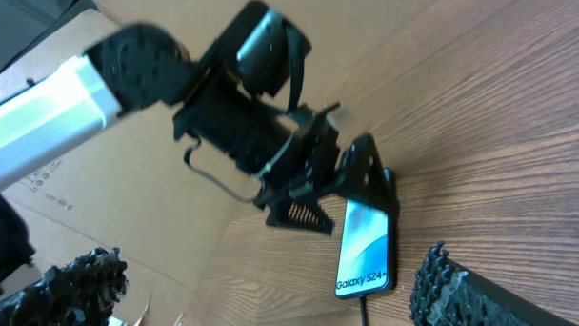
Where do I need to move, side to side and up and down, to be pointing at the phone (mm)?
right: 97, down: 173
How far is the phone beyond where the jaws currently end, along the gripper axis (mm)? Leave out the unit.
170
